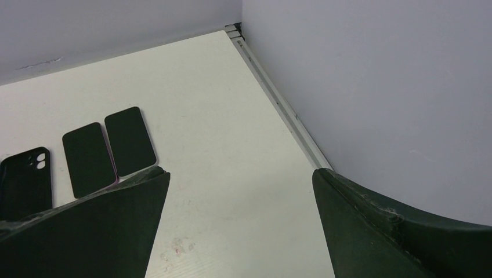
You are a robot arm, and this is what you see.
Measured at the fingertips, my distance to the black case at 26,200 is 44.4 cm.
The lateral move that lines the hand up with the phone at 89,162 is 27.0 cm to the left.
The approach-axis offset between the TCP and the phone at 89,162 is 17.0 cm.
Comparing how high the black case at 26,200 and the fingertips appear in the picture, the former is lower.
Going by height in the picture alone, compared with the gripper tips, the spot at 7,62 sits higher.
